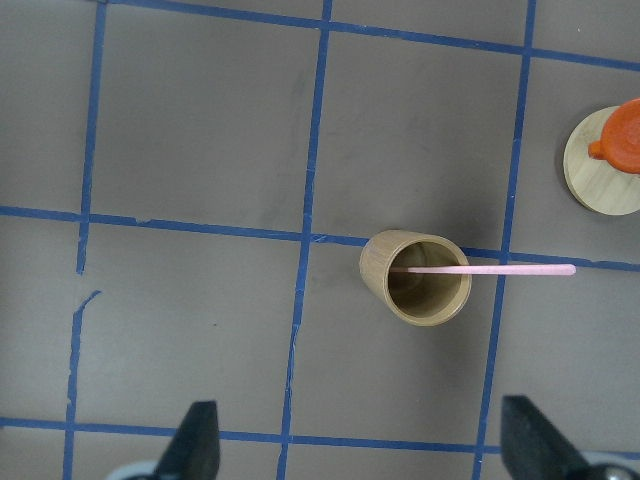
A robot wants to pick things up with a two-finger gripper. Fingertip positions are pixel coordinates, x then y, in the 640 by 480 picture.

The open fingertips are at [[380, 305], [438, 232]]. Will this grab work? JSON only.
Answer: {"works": true}

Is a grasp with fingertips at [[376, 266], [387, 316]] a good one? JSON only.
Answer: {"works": false, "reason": "finger_hits_object"}

